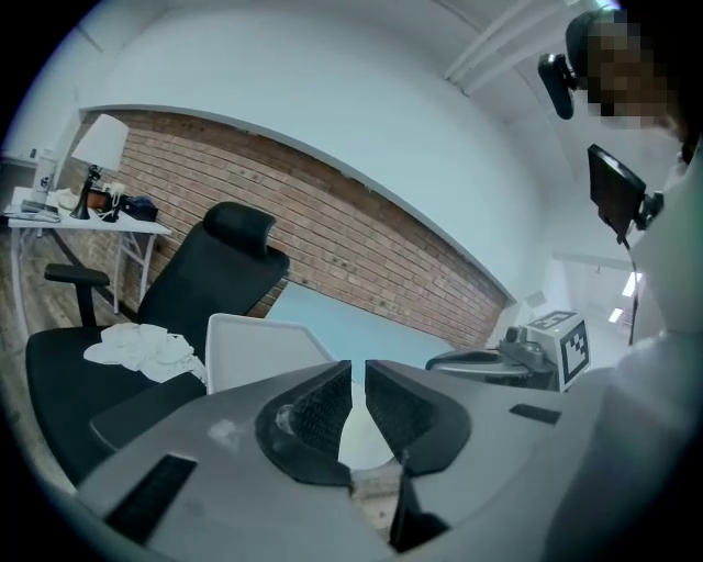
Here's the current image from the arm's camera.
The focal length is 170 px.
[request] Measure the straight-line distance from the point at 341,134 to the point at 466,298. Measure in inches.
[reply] 59.0 in
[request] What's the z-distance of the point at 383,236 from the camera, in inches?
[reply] 39.1 in
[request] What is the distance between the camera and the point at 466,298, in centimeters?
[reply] 127.9 cm
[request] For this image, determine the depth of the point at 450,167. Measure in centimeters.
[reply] 88.6 cm
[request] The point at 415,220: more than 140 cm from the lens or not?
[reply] No
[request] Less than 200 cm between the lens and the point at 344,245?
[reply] Yes
